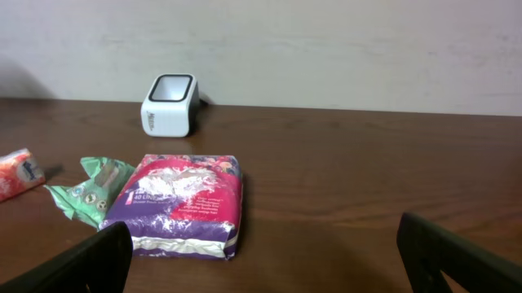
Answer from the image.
Q: Two claims: the white box-shaped scanner is to the left of the orange-and-white packet at pixel (x=20, y=171), or the white box-shaped scanner is to the right of the orange-and-white packet at pixel (x=20, y=171), from the camera's view. Which direction appears in the false claim: right or left?
A: left
Q: If you're looking at the green wipes pack in the image and want to look at the white box-shaped scanner next, which way do you shift your gaze, left or right?
A: right
Q: In pixel coordinates with the origin at the top-left and y increasing downward, which has the larger y value: the white box-shaped scanner or the orange-and-white packet at pixel (x=20, y=171)?
A: the orange-and-white packet
Q: Want the green wipes pack closer to the image centre? Push it from which side, right or left?
A: left
